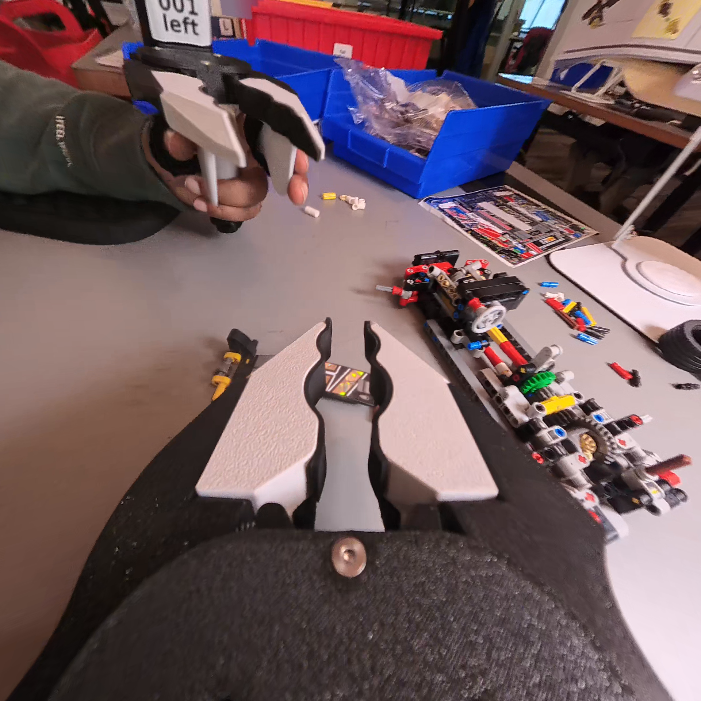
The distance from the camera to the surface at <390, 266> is 30 centimeters.
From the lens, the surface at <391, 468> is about 7 centimeters away.
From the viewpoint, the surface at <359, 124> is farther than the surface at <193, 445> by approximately 40 centimeters.
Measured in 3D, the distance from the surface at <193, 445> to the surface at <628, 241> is 54 centimeters.
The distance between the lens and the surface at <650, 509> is 15 centimeters.
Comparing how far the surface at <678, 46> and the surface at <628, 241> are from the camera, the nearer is the surface at <678, 46>.
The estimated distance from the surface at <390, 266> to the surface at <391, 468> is 26 centimeters.
